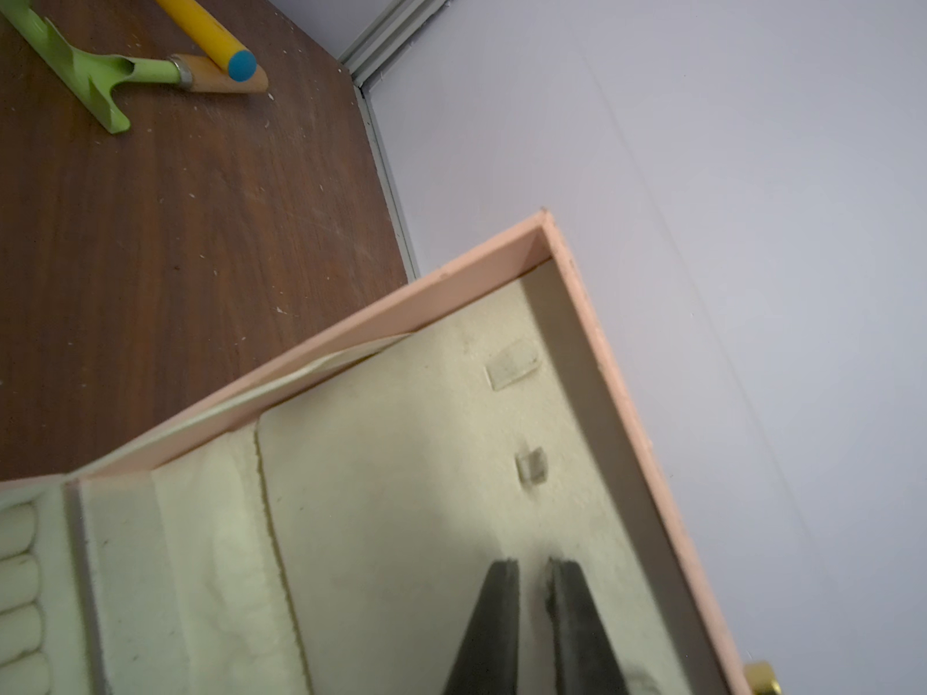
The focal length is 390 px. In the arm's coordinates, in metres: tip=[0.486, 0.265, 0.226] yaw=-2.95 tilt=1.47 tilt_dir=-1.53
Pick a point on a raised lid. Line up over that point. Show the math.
Raised lid: pixel (609, 373)
Where the gripper would land: (265, 651)
Gap right in the image ≈ -0.021 m (as if seen from straight overhead; perspective puts the point's pixel right of the landing spot)
Gap up in the image ≈ 0.025 m
Image right, in the arm's axes = (cos(yaw), sin(yaw)) = (cos(-2.95), sin(-2.95)) = (-0.982, -0.190)
Image up, in the arm's axes = (-sin(yaw), cos(yaw)) = (0.190, -0.982)
Move = gap right * image right + gap up * image up = -0.021 * (-0.982, -0.190) + 0.025 * (0.190, -0.982) = (0.025, -0.021) m
Goal = tip + move = (0.486, 0.265) + (0.025, -0.021) = (0.511, 0.244) m
Length of the move = sqrt(0.025^2 + (-0.021)^2) = 0.033 m
Already lined up (within 0.02 m)? 0.033 >= 0.02, so no
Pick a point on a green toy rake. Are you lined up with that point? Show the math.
Green toy rake: pixel (98, 73)
Where the gripper would land: (265, 651)
Gap right in the image ≈ -0.217 m
Gap up in the image ≈ 0.257 m
Image right, in the arm's axes = (cos(yaw), sin(yaw)) = (cos(-2.95), sin(-2.95)) = (-0.982, -0.190)
Image up, in the arm's axes = (-sin(yaw), cos(yaw)) = (0.190, -0.982)
Move = gap right * image right + gap up * image up = -0.217 * (-0.982, -0.190) + 0.257 * (0.190, -0.982) = (0.262, -0.211) m
Goal = tip + move = (0.486, 0.265) + (0.262, -0.211) = (0.748, 0.054) m
Length of the move = sqrt(0.262^2 + (-0.211)^2) = 0.336 m
Lined up (within 0.02 m)? 0.336 >= 0.02, so no
